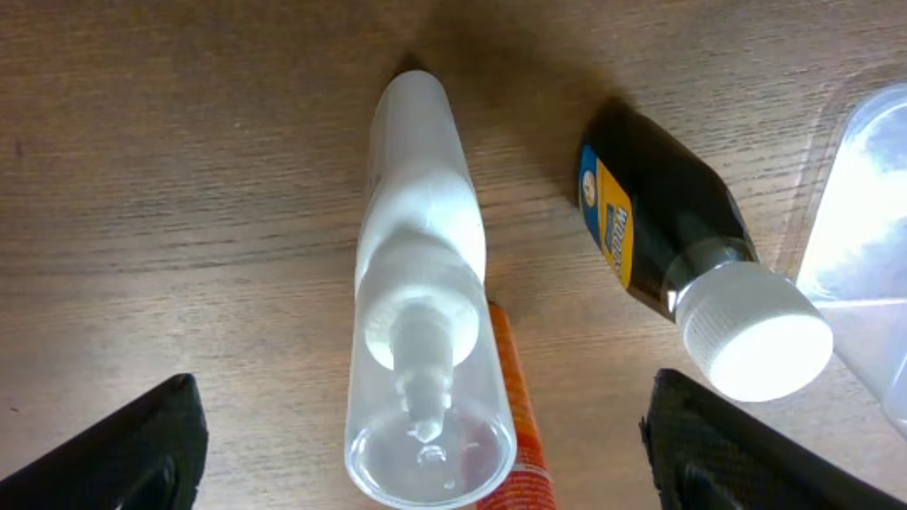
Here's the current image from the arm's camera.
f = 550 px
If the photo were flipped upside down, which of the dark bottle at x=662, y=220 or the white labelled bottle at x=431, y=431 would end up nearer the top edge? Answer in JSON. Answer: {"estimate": "the white labelled bottle"}
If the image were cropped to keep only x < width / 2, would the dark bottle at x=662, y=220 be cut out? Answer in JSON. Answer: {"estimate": "yes"}
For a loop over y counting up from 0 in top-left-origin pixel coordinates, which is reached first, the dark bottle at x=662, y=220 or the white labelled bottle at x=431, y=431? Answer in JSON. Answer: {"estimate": "the dark bottle"}
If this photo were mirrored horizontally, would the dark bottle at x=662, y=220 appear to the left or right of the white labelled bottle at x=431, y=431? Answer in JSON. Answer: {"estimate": "left"}
